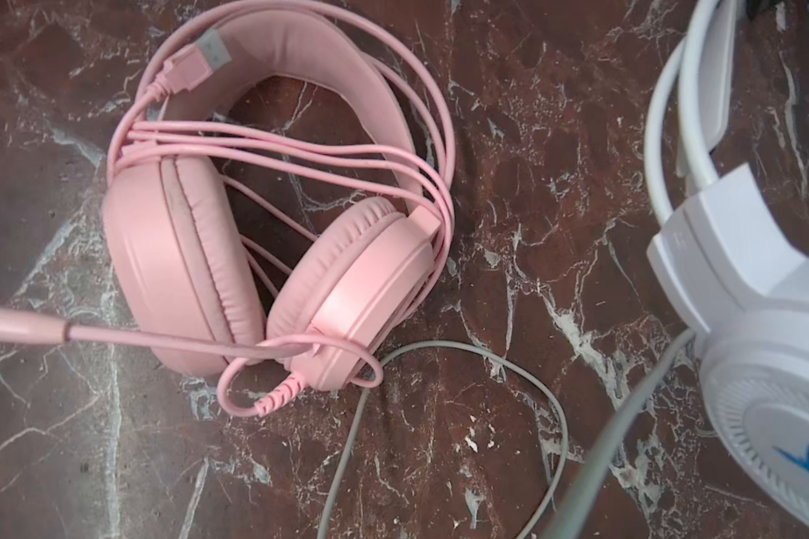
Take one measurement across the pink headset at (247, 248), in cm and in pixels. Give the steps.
True size: about 16.2 cm
Edges: (112, 137), (371, 350)
Size in the image = sqrt((371 - 112)^2 + (350 - 137)^2) = 335 px
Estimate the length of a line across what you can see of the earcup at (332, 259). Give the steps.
True size: about 8.4 cm
Edges: (267, 333), (386, 200)
Size in the image = sqrt((386 - 267)^2 + (333 - 200)^2) = 178 px
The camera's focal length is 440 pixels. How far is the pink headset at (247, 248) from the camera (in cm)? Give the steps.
Distance = focal length * true size / size in the image = 440 * 16.2 / 335 = 21.3 cm
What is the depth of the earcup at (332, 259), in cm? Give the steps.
Distance = focal length * true size / size in the image = 440 * 8.4 / 178 = 20.8 cm
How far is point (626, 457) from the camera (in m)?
0.336
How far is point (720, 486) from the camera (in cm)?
35.5
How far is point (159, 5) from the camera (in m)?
0.280
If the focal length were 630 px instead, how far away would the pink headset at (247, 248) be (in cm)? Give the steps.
Distance = focal length * true size / size in the image = 630 * 16.2 / 335 = 30.5 cm
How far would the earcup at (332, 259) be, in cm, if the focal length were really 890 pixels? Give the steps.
Distance = focal length * true size / size in the image = 890 * 8.4 / 178 = 42.0 cm
